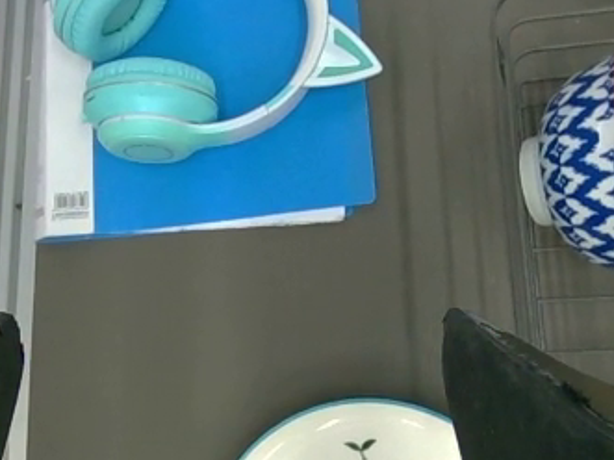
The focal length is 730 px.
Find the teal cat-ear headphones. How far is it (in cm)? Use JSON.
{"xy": [149, 108], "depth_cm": 45.6}
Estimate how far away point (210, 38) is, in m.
0.530
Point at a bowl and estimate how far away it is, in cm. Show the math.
Location: (594, 173)
Endpoints: (576, 76), (611, 267)
Size in the image = √((611 − 576)² + (267 − 76)²) = 194 px
Real size ≈ 9.5 cm
Distance from the camera = focal length × real size ÷ size in the image = 730 × 9.5 ÷ 194 = 35.7 cm
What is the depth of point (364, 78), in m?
0.496
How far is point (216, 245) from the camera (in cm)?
50.6
